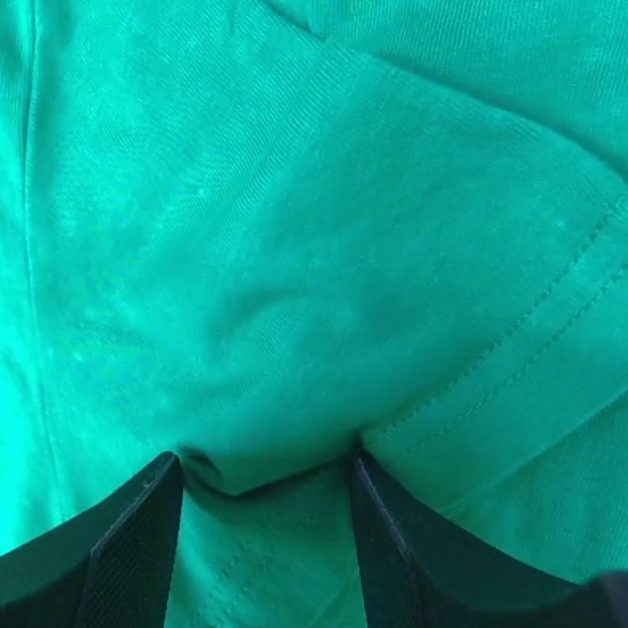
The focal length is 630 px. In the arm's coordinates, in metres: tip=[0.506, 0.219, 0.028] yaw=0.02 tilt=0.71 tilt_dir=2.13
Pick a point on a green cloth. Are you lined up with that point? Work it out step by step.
Green cloth: pixel (250, 236)
Going straight down, the gripper lands at: (265, 462)
Error right in the picture ≈ -0.003 m
Error up in the picture ≈ 0.053 m
Picture right, in the arm's axes = (cos(yaw), sin(yaw)) = (cos(0.02), sin(0.02)) = (1.000, 0.020)
Picture up, in the arm's axes = (-sin(yaw), cos(yaw)) = (-0.020, 1.000)
Move = error right × picture right + error up × picture up = -0.003 × (1.000, 0.020) + 0.053 × (-0.020, 1.000) = (-0.004, 0.053) m
New position = tip + move = (0.506, 0.219) + (-0.004, 0.053) = (0.502, 0.272) m
Length of the move = √((-0.004)² + 0.053²) = 0.053 m
Lined up (within 0.02 m)? 0.053 ≥ 0.02, so no
